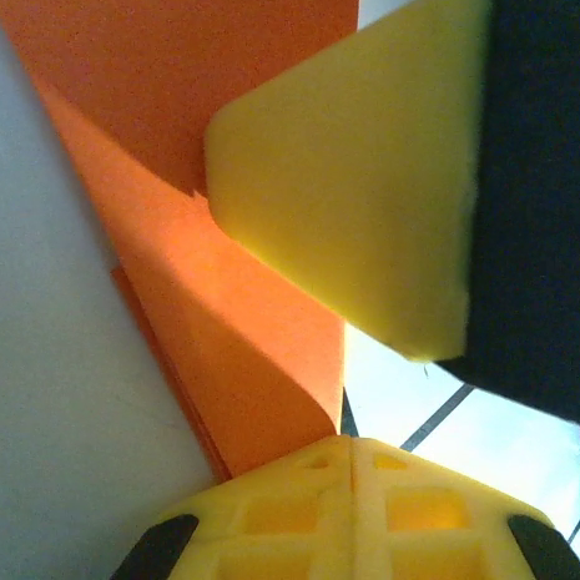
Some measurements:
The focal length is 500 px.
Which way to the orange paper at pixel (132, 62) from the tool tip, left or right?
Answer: Left.
